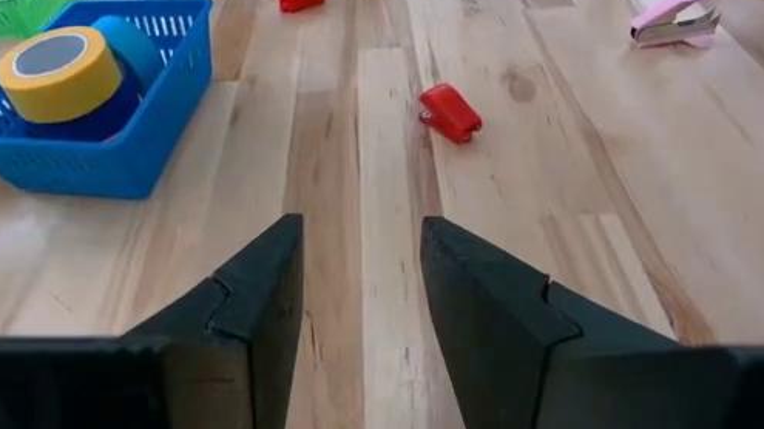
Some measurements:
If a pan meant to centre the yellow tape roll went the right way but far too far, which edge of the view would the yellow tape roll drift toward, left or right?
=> right
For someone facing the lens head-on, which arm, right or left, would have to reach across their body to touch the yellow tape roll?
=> left
